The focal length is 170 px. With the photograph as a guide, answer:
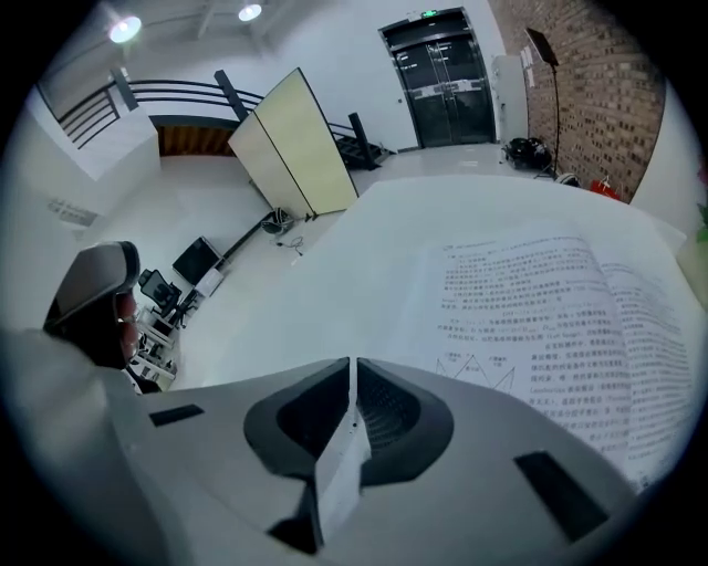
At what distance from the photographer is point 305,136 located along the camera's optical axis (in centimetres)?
156.9

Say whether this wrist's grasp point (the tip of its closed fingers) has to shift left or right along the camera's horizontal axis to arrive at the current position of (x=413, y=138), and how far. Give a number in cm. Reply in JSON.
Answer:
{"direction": "right", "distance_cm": 150.5}

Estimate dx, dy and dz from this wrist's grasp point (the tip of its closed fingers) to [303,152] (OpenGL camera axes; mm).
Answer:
(-640, 1643, -1644)

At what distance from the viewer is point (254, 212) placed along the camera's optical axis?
3.594m

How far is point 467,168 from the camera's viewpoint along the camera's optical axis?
6.564ft

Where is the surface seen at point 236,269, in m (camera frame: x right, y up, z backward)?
(-2.101, 0.162, -2.578)

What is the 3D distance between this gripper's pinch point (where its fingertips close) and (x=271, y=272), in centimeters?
219.3

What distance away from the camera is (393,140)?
12.085ft

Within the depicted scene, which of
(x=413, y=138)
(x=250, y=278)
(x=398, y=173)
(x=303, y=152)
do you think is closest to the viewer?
(x=303, y=152)

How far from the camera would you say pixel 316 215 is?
259.6 centimetres

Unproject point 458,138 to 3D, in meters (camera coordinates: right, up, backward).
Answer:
(2.506, 3.393, -2.937)

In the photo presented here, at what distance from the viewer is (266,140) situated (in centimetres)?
173.1

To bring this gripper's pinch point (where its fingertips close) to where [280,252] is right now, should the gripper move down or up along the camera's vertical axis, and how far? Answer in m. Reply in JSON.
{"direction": "up", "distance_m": 0.426}

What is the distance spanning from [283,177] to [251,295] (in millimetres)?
1782

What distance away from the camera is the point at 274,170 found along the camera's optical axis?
2.121 metres

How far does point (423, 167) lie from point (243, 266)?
358.2 centimetres

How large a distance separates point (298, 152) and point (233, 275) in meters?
2.153

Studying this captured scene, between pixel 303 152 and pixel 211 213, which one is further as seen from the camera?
pixel 211 213

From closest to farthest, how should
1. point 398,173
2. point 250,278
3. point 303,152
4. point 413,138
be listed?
1. point 303,152
2. point 250,278
3. point 398,173
4. point 413,138

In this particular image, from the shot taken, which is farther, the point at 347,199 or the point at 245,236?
the point at 245,236

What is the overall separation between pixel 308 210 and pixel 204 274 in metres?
2.314

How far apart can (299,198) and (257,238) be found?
149.4 centimetres

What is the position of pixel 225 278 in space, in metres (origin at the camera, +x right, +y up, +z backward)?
(-2.327, 0.006, -2.543)

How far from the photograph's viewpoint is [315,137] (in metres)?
1.552

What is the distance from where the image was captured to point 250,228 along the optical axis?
11.753 ft

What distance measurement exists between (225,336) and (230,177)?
3566 millimetres

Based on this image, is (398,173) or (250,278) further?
(398,173)
